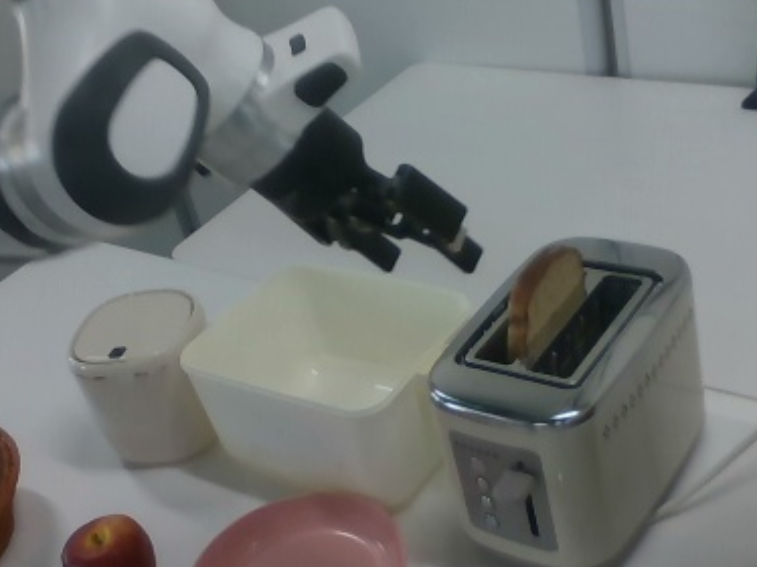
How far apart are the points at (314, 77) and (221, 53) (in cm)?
5.9
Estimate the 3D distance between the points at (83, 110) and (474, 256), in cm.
30.5
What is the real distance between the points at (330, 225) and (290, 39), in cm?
14.7
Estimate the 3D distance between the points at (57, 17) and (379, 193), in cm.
24.0
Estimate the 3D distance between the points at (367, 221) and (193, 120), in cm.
17.4
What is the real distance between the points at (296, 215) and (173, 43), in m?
0.16
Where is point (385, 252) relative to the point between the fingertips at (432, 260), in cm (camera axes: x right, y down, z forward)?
-3.4, -0.7, 2.8
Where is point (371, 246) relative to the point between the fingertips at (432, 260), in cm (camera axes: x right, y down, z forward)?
-4.5, -1.1, 1.9
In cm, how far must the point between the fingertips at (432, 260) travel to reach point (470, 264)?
5.2
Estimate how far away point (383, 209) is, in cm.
82.9
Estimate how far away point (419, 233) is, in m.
0.84
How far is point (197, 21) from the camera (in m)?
0.73
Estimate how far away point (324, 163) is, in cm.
79.8
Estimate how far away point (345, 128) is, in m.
0.82
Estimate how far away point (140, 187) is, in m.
0.68
